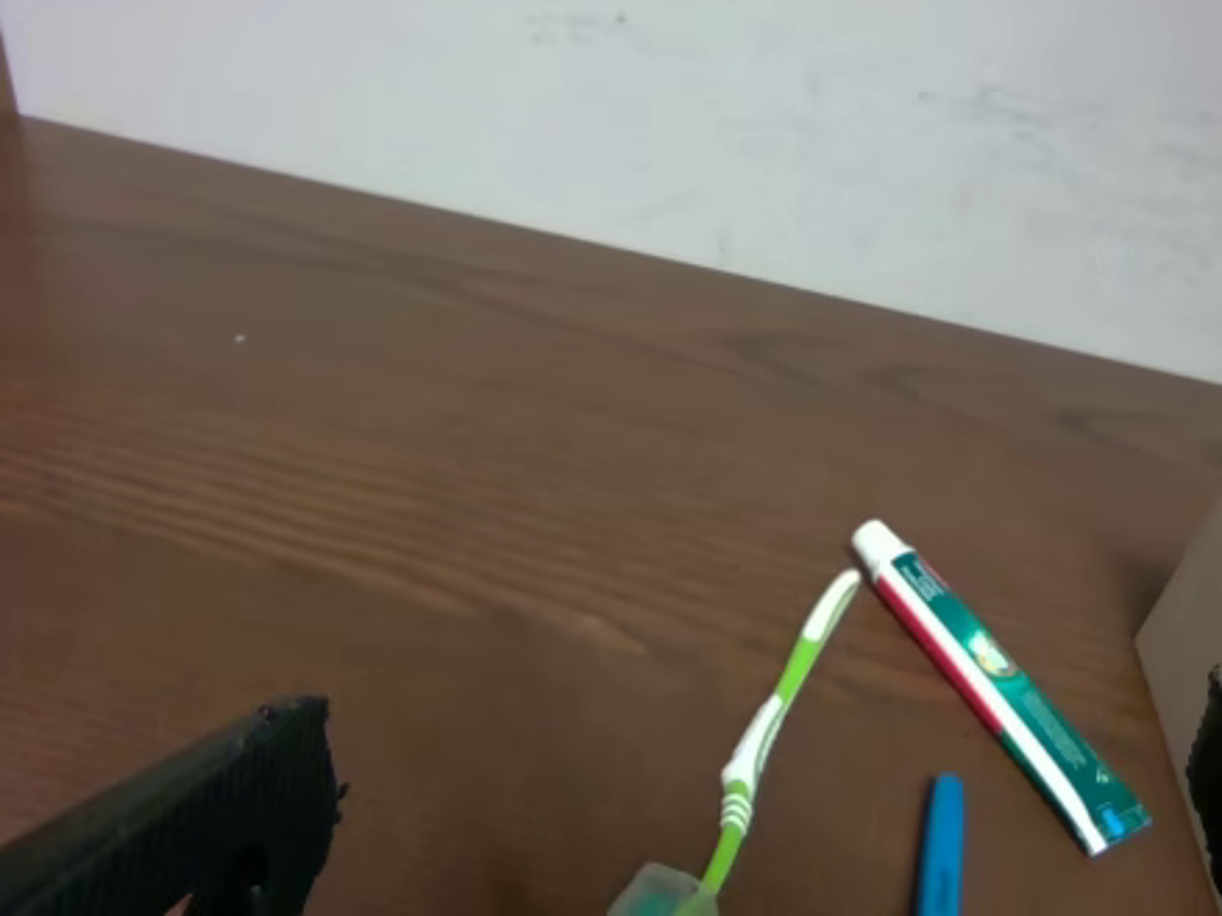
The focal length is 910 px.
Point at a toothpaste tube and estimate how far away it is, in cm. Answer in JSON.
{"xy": [1084, 789], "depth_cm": 29.3}
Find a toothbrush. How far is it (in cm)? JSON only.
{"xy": [744, 772], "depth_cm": 27.7}
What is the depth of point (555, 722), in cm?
29.0
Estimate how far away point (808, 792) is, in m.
0.285
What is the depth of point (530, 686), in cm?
29.9
